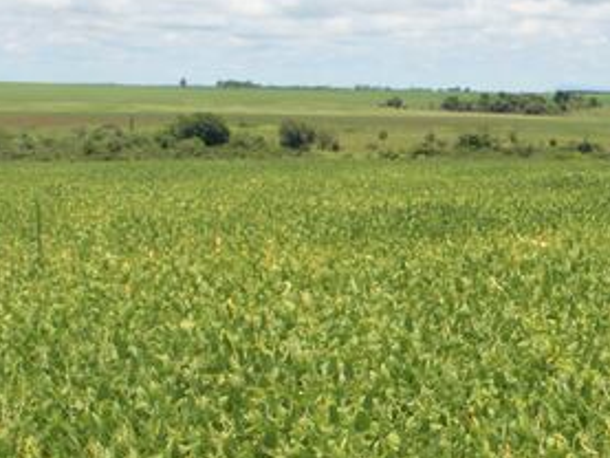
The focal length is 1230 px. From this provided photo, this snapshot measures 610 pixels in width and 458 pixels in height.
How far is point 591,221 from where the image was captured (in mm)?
26483

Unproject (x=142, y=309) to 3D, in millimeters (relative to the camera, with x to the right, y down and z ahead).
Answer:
(-1774, 900, 14198)

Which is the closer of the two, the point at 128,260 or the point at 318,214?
the point at 128,260

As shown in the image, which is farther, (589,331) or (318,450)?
(589,331)

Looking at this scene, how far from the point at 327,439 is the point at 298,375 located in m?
2.26

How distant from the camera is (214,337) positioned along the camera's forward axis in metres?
11.4

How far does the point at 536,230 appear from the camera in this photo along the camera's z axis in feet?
80.8

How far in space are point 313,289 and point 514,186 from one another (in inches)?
1049

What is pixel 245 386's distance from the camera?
9.29 meters

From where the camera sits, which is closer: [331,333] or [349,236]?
[331,333]

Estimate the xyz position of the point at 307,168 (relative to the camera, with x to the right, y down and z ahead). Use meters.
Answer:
(0.15, -2.66, 55.33)

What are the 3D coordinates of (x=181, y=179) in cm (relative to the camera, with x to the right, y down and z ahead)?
(-455, -185, 4815)

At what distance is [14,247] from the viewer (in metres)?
22.4

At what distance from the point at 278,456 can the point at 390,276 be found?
33.1 feet

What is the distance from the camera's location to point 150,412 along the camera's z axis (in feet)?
27.6

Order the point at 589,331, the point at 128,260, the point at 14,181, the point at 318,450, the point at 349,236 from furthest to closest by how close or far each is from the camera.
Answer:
the point at 14,181
the point at 349,236
the point at 128,260
the point at 589,331
the point at 318,450

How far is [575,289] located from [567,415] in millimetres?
7074

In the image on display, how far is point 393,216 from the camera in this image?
28452 mm

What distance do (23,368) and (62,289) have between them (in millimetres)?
6114

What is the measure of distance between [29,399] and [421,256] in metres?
11.5

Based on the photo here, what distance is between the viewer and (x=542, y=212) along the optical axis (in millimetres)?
28585

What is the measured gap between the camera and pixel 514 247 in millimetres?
21177

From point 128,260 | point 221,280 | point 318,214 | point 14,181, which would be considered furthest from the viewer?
point 14,181
